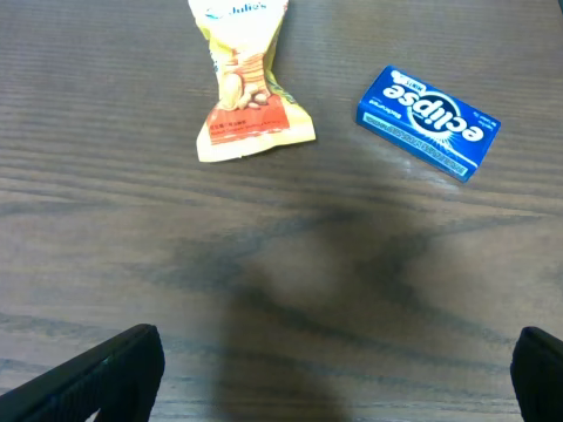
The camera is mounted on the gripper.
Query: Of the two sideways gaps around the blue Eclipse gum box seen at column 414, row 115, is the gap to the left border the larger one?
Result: yes
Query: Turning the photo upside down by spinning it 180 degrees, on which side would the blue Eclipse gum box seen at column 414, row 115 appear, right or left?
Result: left
